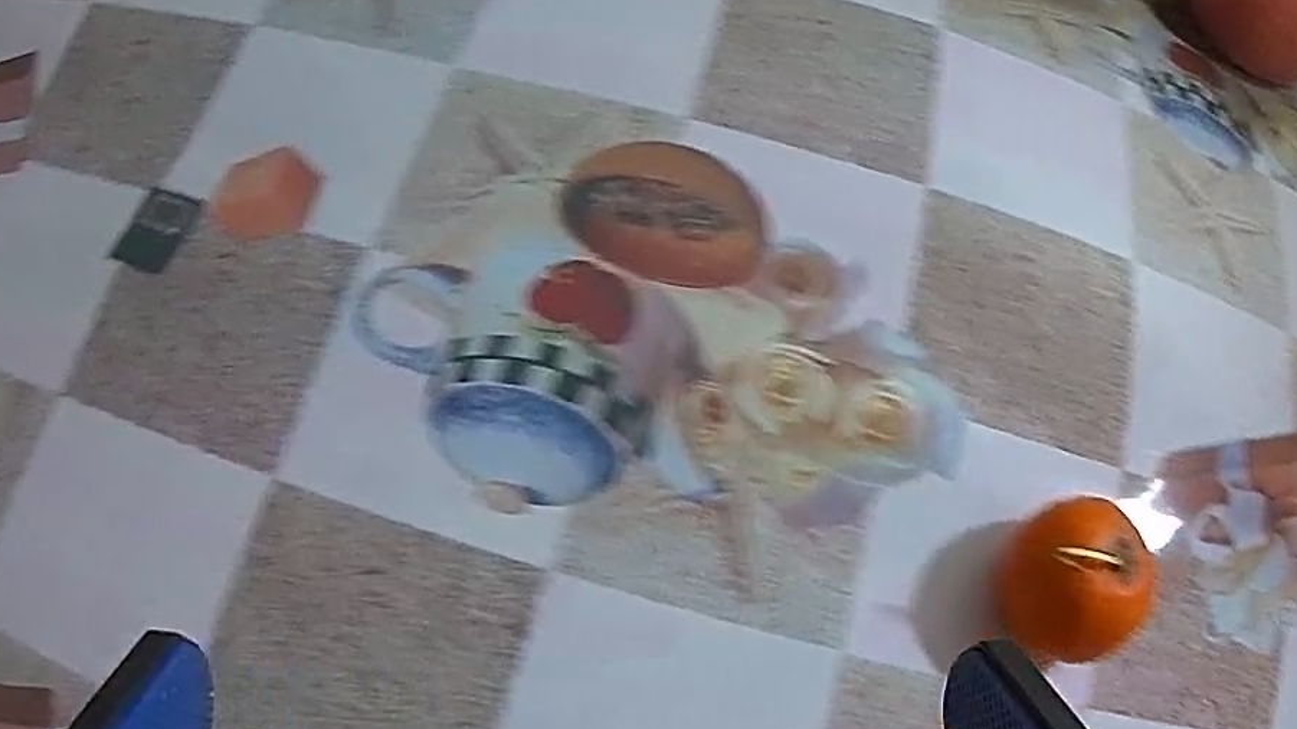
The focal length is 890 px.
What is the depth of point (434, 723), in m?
0.17
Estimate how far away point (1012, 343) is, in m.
0.20
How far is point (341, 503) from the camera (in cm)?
18.9
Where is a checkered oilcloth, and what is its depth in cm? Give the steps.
Position in the image: (543, 362)
Endpoints: (452, 343), (650, 412)
Size in pixels = √((650 − 452)² + (412 − 343)²) = 210 px
Real size ≈ 4.8 cm
Depth = focal length × real size / size in pixels = 890 × 4.8 / 210 = 20.3 cm
